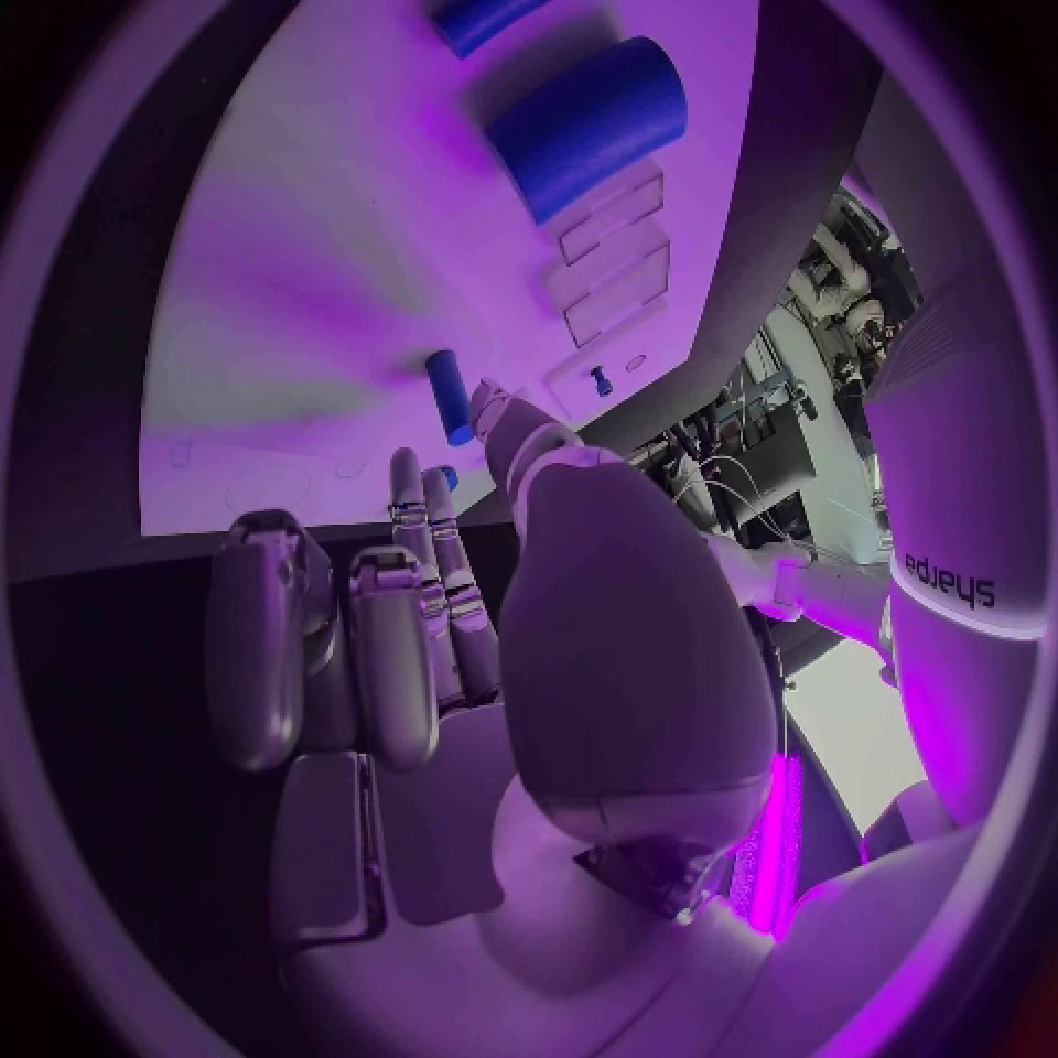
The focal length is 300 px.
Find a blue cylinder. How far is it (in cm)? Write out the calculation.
Location: (441, 369)
Opposite edges: (438, 354), (464, 442)
Size in the image = √((464 - 438)² + (442 - 354)²) = 92 px
Actual size ≈ 4.2 cm
Depth = focal length · actual size / size in the image = 300 · 4.2 / 92 = 13.7 cm
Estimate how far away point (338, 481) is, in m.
0.212
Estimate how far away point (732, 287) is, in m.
0.213
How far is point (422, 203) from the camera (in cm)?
7.9
